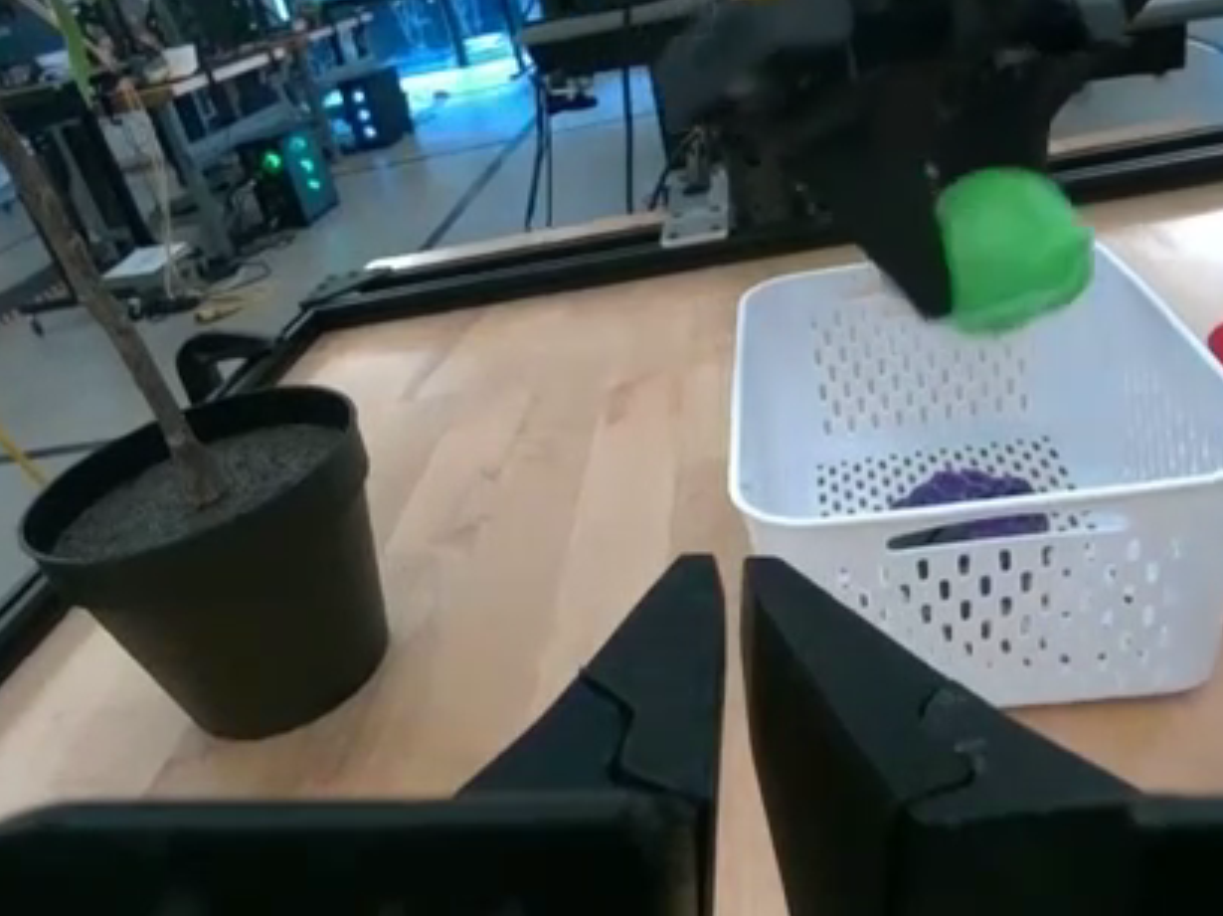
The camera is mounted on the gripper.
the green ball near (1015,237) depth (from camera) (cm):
28.5
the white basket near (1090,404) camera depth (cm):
39.1
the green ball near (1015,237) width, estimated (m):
0.041
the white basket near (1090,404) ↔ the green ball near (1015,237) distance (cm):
13.5
